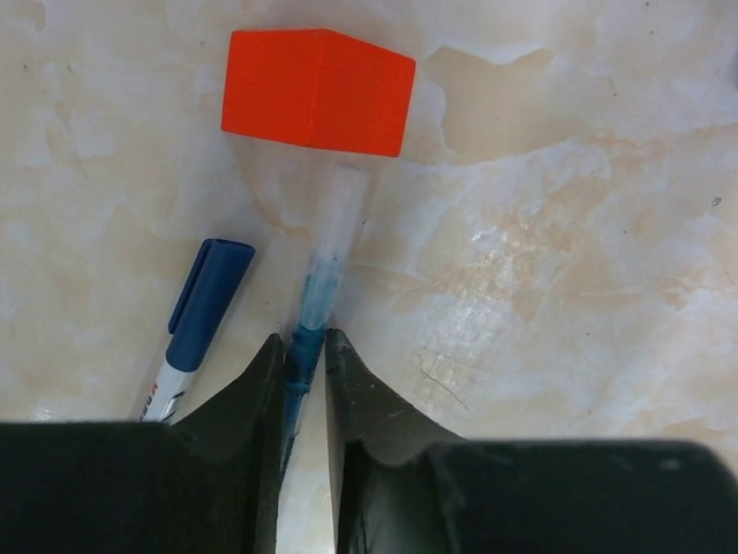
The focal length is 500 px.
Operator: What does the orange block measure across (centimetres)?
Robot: Around 2.4 cm
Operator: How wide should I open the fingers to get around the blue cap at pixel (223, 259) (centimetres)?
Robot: Around 1.4 cm
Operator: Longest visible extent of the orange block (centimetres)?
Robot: Around 4.7 cm
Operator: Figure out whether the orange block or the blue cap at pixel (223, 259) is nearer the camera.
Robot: The orange block
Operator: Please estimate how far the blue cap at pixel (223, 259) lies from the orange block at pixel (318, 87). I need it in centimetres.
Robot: Around 5.2 cm
